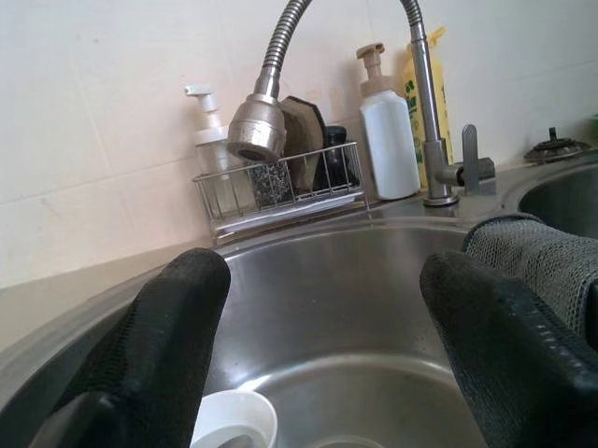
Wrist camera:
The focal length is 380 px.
(1) distance camera pixel column 96, row 259
Use cm.
Solution: 52.1 centimetres.
(2) How much is the distance from pixel column 406, row 223 to the cup located at column 233, row 421, in cm?
Solution: 26.8 centimetres.
(3) How far apart are pixel column 524, row 247 and pixel column 348, row 238 in real space, point to point, in cm?
Solution: 19.7 centimetres.
